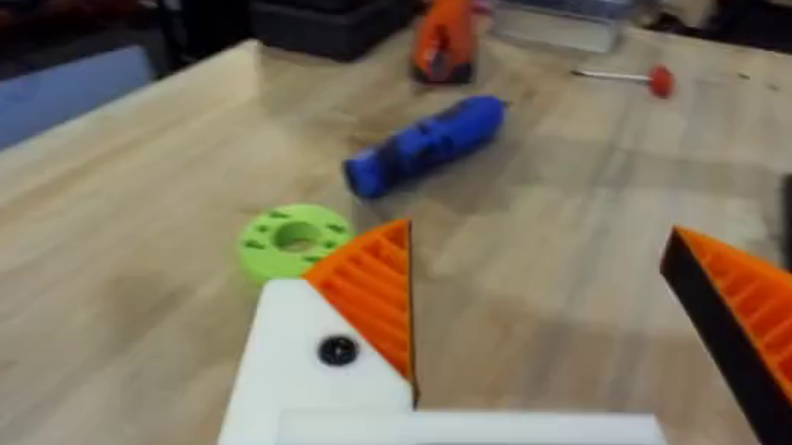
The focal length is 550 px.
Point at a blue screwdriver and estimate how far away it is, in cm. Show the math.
Position in the image: (454, 131)
Edge pixels: (416, 121), (438, 166)
Apparent span = √((438 − 416)² + (166 − 121)²) = 50 px
Real span ≈ 4.7 cm
Depth = focal length × real span / apparent span = 550 × 4.7 / 50 = 51.7 cm
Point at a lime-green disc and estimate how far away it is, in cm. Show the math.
Position in the image: (295, 235)
Edge pixels: (245, 270), (328, 210)
Apparent span = √((328 − 245)² + (270 − 210)²) = 102 px
Real span ≈ 8.3 cm
Depth = focal length × real span / apparent span = 550 × 8.3 / 102 = 44.8 cm
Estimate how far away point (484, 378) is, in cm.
34.7
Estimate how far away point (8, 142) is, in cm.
134.0
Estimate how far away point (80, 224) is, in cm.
46.3
